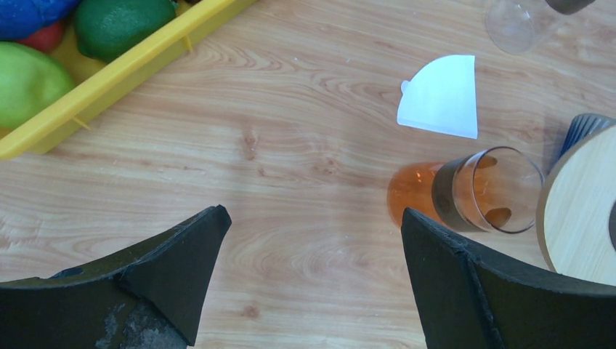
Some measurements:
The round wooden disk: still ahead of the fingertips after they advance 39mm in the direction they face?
no
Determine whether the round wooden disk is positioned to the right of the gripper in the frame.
yes
